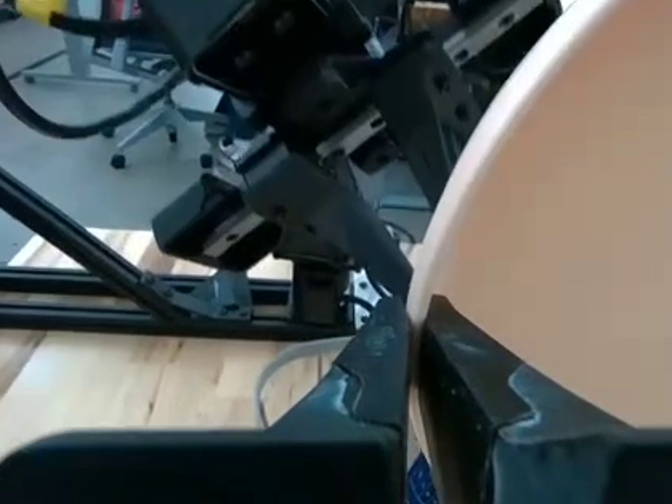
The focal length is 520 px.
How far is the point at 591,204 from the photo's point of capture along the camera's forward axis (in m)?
0.116

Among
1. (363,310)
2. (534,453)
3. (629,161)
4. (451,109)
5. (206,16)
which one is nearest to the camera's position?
(534,453)

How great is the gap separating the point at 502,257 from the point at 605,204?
2.9 cm

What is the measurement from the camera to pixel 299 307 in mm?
506

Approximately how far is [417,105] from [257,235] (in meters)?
0.102

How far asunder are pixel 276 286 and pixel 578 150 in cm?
47.0

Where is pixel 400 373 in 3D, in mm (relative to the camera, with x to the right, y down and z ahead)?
(9, 17, 72)

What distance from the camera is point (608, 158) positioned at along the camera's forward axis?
4.38 inches

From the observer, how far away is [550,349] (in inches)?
5.01

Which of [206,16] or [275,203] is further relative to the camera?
[275,203]

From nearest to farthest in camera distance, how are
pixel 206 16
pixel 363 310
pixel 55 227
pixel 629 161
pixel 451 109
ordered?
pixel 629 161, pixel 206 16, pixel 451 109, pixel 55 227, pixel 363 310

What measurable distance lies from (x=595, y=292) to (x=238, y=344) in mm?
427

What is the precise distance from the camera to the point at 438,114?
0.179 meters

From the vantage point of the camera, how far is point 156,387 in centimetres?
46.5

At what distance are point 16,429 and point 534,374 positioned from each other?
1.544 feet

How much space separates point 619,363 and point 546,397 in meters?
0.087

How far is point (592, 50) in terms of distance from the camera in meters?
0.094

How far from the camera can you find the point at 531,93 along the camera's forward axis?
0.086 metres

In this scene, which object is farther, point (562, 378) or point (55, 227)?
point (55, 227)

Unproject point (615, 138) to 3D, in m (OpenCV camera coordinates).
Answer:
(0.061, -0.025, 0.109)

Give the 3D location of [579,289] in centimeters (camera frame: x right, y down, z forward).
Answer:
(6.0, 0.9, 12.5)

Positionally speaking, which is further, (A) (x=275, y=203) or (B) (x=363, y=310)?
(B) (x=363, y=310)

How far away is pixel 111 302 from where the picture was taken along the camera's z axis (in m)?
0.538
